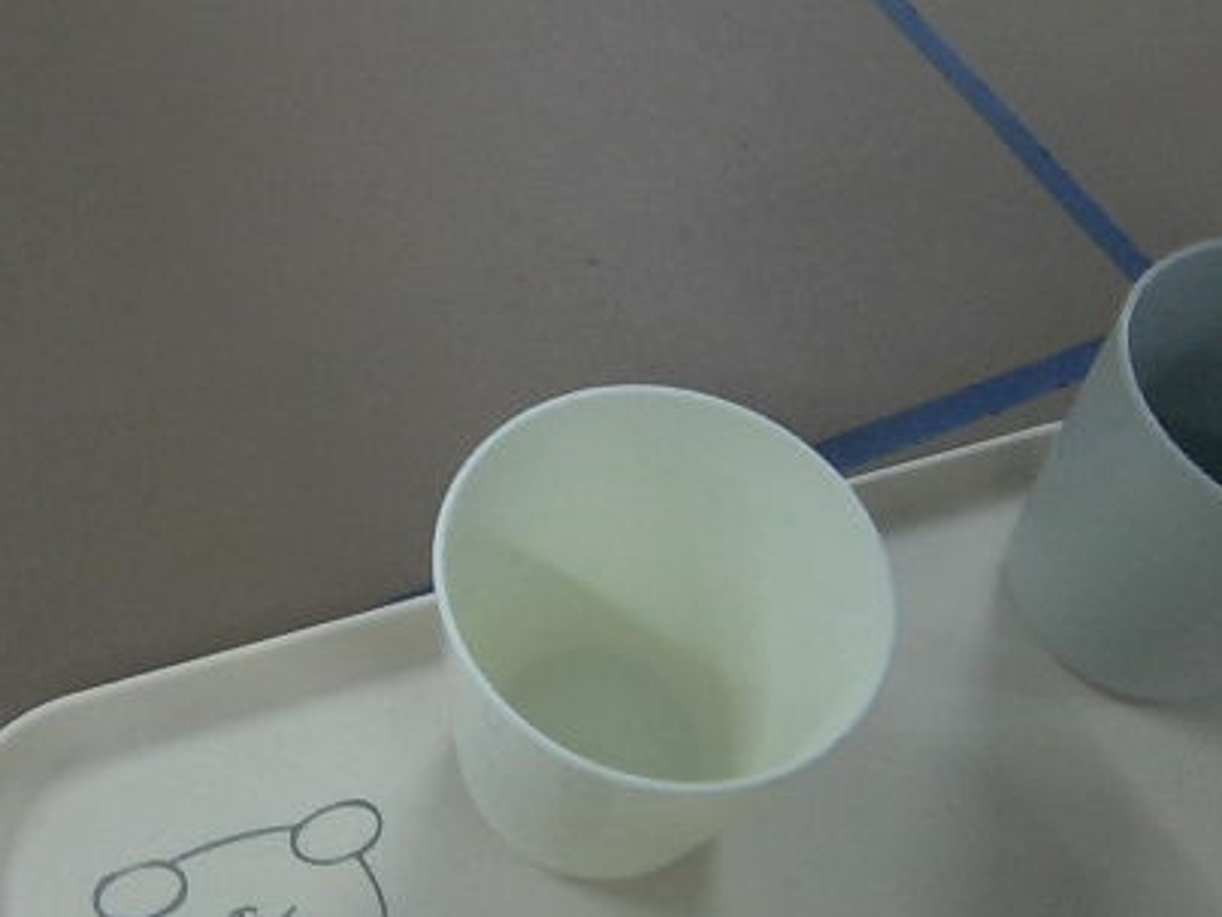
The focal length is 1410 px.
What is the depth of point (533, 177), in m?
0.400
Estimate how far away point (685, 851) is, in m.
0.272
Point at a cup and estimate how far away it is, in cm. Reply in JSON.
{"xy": [1190, 543], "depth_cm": 25.7}
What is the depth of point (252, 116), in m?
0.409
